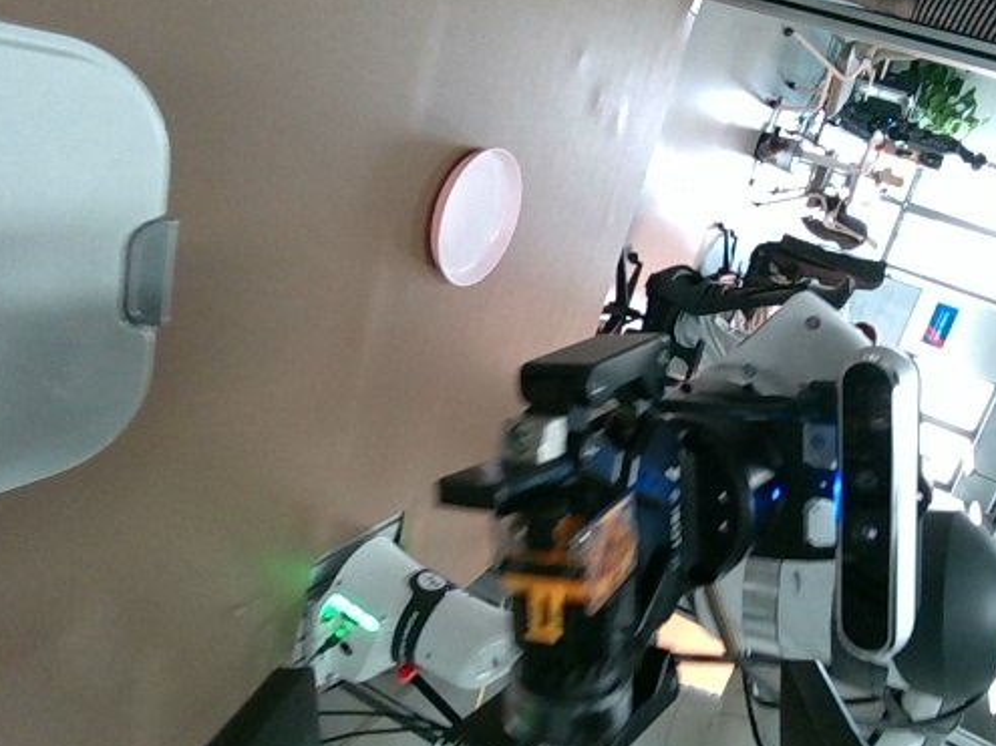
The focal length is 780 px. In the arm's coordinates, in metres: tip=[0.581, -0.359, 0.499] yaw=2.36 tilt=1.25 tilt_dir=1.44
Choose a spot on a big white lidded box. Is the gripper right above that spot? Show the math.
Big white lidded box: at (37, 264)
Going straight down, the gripper lands: left of the image
Offset right in the image ≈ 0.072 m
Offset up in the image ≈ -0.101 m
Image right, in the arm's axes = (cos(yaw), sin(yaw)) = (cos(2.36), sin(2.36)) = (-0.710, 0.704)
Image up, in the arm's axes = (-sin(yaw), cos(yaw)) = (-0.704, -0.710)
Move = offset right × image right + offset up × image up = 0.072 × (-0.710, 0.704) + (-0.101) × (-0.704, -0.710) = (0.020, 0.122) m
Target = tip + move = (0.581, -0.359) + (0.020, 0.122) = (0.601, -0.237) m
Distance to move = √(0.020² + 0.122²) = 0.124 m
Lined up (within 0.02 m)? 0.124 ≥ 0.02, so no
